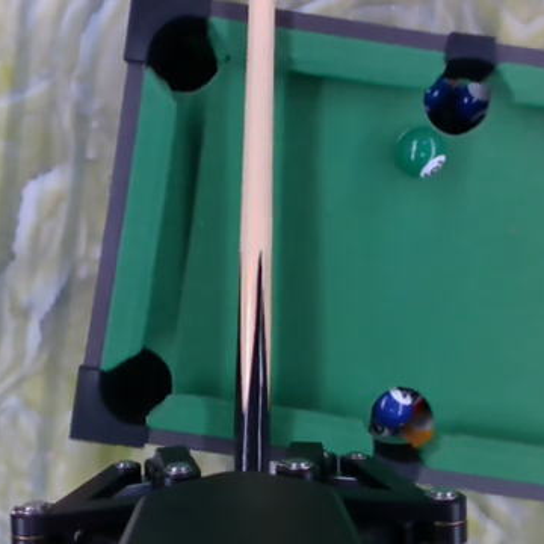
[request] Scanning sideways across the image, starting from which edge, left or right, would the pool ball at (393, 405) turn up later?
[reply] Left
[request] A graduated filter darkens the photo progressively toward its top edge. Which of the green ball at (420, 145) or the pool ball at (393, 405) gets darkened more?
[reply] The green ball
